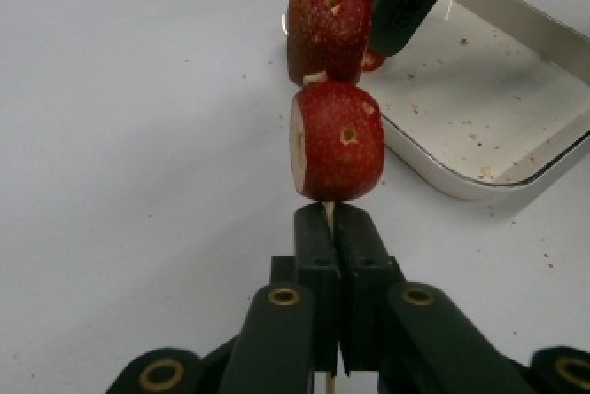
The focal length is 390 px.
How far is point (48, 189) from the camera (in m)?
0.153
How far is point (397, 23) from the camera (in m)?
0.171
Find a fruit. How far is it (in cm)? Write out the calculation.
Pixel: (337, 135)
Edges: (336, 82), (336, 199)
Apparent size = 199 - 82 = 117 px
Actual size ≈ 2.7 cm
Distance = focal length × actual size / apparent size = 390 × 2.7 / 117 = 9.0 cm
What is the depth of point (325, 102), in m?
0.087
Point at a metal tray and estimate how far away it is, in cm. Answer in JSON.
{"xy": [500, 93], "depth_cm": 20.7}
